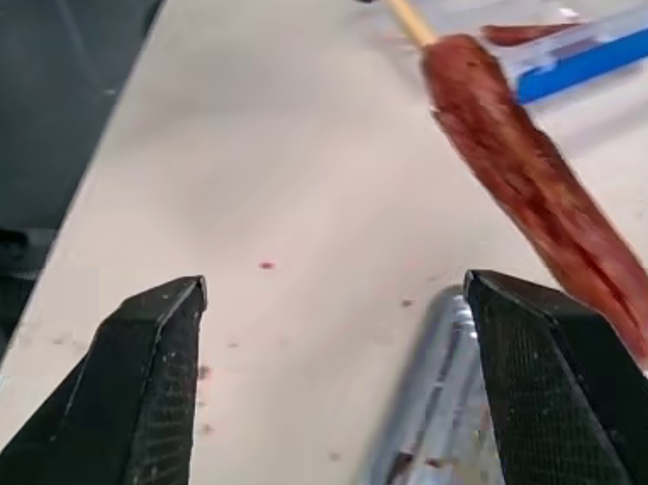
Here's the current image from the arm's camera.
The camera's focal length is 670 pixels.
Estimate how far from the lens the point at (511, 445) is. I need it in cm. 8.6
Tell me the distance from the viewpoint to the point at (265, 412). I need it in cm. 28.6
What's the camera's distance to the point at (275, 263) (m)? 0.339
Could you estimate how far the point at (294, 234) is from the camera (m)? 0.352
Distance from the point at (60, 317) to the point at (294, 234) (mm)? 122
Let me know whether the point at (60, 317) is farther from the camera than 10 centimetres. yes
